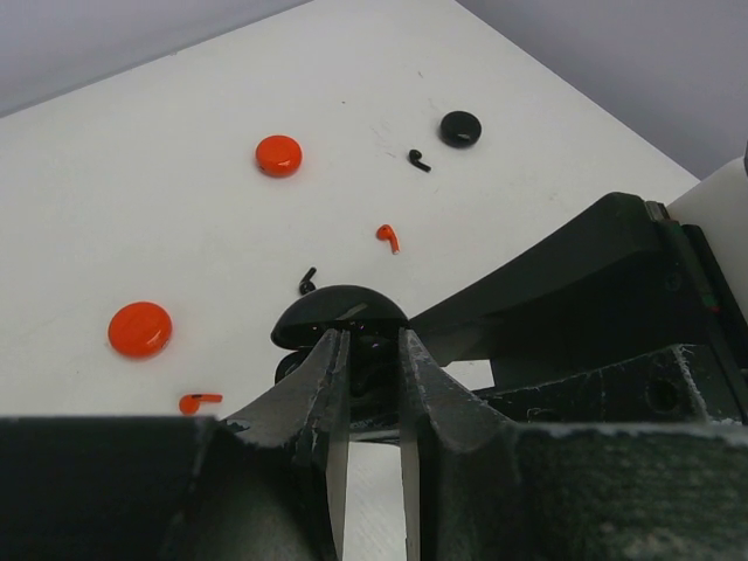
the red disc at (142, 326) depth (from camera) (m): 0.379
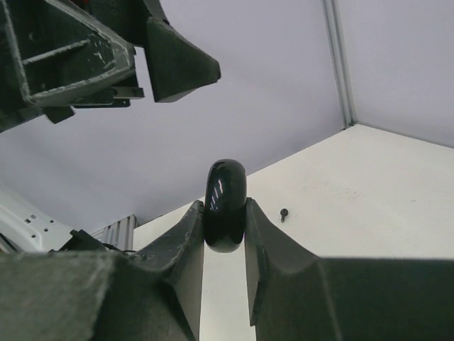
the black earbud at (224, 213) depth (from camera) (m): 0.129
